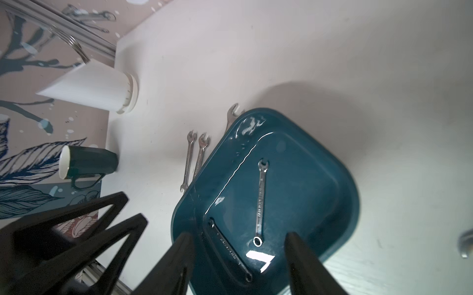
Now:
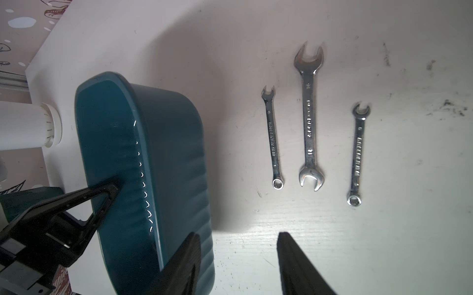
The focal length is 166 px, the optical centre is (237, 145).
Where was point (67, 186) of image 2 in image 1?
[122, 154]
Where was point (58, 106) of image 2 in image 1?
[139, 79]
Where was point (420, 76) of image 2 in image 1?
out of view
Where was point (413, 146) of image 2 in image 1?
out of view
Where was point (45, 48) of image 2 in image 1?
[144, 25]
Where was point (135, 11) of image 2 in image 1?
[258, 9]
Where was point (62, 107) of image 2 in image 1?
[143, 81]
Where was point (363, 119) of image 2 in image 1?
out of view
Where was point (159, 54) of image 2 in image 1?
[276, 54]
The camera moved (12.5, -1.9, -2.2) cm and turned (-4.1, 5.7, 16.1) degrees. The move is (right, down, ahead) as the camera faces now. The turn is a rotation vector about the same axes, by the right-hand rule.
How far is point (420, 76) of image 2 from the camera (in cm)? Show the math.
Same point in image 1: out of view, so can't triangulate
Estimated depth ≈ 14.7 cm
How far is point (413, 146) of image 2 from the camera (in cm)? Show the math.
Same point in image 1: out of view, so can't triangulate
Estimated depth ≈ 15.3 cm
